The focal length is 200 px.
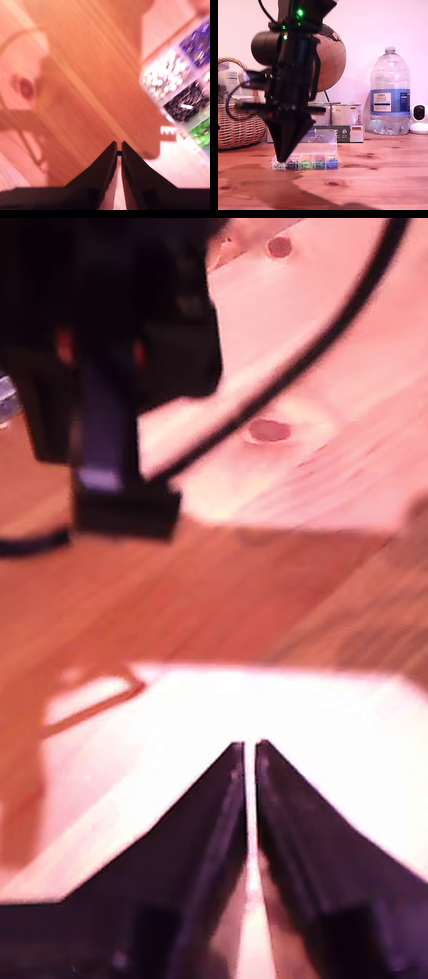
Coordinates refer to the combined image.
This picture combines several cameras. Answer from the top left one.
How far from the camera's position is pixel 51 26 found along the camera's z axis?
14.9 cm

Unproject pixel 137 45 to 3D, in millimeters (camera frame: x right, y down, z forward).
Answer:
(24, -44, 144)

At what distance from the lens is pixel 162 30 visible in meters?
0.140

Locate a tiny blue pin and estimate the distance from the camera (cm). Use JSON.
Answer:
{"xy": [119, 153], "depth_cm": 11.9}

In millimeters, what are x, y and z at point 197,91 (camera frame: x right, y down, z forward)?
(64, -10, 135)

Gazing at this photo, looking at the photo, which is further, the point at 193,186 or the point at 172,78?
the point at 193,186

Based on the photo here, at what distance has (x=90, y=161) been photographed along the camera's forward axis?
0.165 meters

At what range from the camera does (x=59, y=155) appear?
167 mm

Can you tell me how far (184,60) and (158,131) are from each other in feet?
0.186

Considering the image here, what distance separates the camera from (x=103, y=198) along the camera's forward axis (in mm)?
80

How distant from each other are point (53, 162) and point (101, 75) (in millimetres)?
84

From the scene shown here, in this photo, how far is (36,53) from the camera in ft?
0.504

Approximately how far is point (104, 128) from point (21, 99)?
70 millimetres

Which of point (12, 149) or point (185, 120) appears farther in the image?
point (12, 149)

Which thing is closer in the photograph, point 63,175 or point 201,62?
point 201,62

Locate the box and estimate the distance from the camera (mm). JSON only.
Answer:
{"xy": [200, 87], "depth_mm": 135}

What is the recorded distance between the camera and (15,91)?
0.161 metres

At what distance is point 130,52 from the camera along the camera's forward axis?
0.145 meters

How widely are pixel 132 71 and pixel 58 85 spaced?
5.8 centimetres
